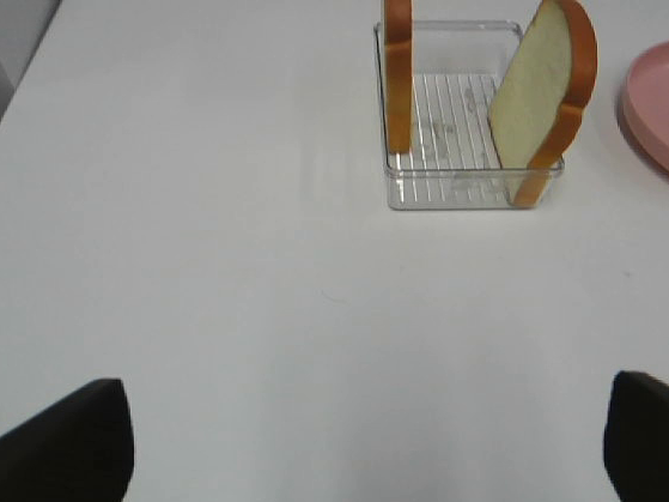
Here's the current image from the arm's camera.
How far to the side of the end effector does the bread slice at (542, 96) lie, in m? For the bread slice at (542, 96): 0.130 m right.
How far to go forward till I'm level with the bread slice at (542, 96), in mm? Estimated 337 mm.
